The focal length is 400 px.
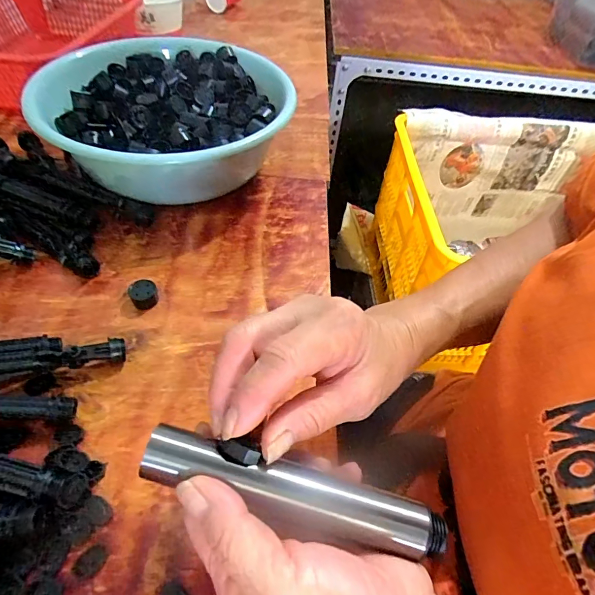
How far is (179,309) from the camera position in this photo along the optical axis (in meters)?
0.392

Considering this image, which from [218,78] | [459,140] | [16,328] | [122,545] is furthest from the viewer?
[459,140]

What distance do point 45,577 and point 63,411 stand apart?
106 mm

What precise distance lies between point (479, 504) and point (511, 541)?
0.103 ft

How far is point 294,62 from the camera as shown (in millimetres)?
794

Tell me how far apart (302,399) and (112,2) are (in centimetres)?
84.8

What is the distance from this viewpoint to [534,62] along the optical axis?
88.0cm

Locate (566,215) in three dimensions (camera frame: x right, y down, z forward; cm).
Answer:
(20.9, -6.4, 30.9)

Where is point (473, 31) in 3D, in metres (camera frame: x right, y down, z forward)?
(0.417, -0.631, 0.944)

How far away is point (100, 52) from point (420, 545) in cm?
62.8

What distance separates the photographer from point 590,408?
0.164 metres

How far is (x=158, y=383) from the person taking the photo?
1.117 feet

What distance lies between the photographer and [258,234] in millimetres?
465

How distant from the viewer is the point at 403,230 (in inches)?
28.69

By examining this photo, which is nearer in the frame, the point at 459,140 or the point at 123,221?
the point at 123,221

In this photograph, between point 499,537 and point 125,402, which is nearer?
point 499,537

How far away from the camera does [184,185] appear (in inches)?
17.30

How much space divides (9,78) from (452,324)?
644 millimetres

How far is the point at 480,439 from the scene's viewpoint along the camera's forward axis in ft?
0.724

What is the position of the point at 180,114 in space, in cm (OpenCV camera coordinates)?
(-14.6, -22.8, 49.6)

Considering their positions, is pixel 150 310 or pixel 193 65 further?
pixel 193 65

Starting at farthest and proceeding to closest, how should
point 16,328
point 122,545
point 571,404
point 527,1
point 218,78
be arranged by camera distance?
point 527,1
point 218,78
point 16,328
point 122,545
point 571,404

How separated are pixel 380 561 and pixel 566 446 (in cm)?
9.6
